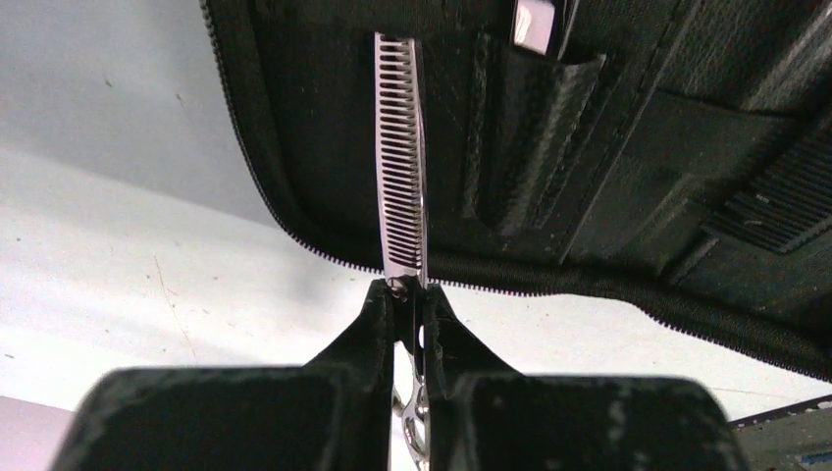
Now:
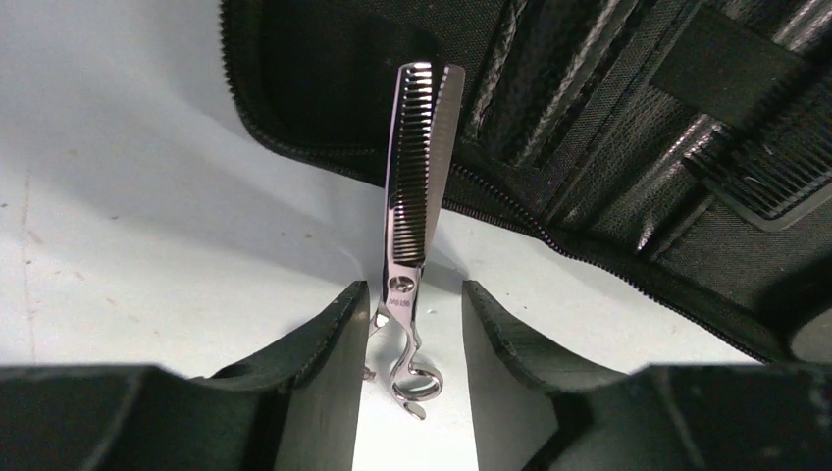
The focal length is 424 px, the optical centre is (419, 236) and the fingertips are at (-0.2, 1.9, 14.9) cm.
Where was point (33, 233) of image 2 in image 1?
[170, 289]
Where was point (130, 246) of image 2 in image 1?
[232, 293]
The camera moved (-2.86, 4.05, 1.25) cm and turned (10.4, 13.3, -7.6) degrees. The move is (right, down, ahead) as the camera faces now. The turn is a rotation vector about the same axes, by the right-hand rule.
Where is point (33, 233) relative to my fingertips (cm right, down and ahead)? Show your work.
Same point in image 1: (170, 289)
Lens distortion: small
Corrected for the turn = (170, 289) rotated by (-10.4, -13.3, 7.6) degrees = (-13, 339)
Parallax in y = 339 - 233 = 106 px
Pixels from centre = 339 - 236 = 103 px
Depth = (focal length * move down - pixels from centre * move ahead) / parallax = (424 * 4.05 - 103 * 1.25) / 106 = (1717.2 - 128.75) / 106 = 1588.45 / 106 = 15.0 cm
Right of the camera = (x - centre x) * depth / focal length = (33 - 419) * 15.0 / 424 = -13.7 cm
Down from the camera = (y - centre y) * depth / focal length = (233 - 236) * 15.0 / 424 = -0.1 cm
Offset = (right, down, depth) - fingertips = (-13.7, -0.1, 15.0) - (-0.2, 1.9, 14.9) = (-13.5, -2.0, 0.1) cm
If I closed now, would that point be between the fingertips? no
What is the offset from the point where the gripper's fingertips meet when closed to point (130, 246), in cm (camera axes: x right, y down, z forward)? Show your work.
Same point in image 1: (232, 293)
Lens distortion: small
Corrected for the turn = (232, 293) rotated by (-10.4, -13.3, 7.6) degrees = (74, 351)
Parallax in y = 351 - 246 = 105 px
Pixels from centre = 351 - 236 = 115 px
Depth = (focal length * move down - pixels from centre * move ahead) / parallax = (424 * 4.05 - 115 * 1.25) / 105 = (1717.2 - 143.75) / 105 = 1573.45 / 105 = 15.0 cm
Right of the camera = (x - centre x) * depth / focal length = (130 - 419) * 15.0 / 424 = -10.2 cm
Down from the camera = (y - centre y) * depth / focal length = (246 - 236) * 15.0 / 424 = 0.4 cm
Offset = (right, down, depth) - fingertips = (-10.2, 0.4, 15.0) - (-0.2, 1.9, 14.9) = (-10.0, -1.5, 0.1) cm
If I closed now, would that point be between the fingertips? no
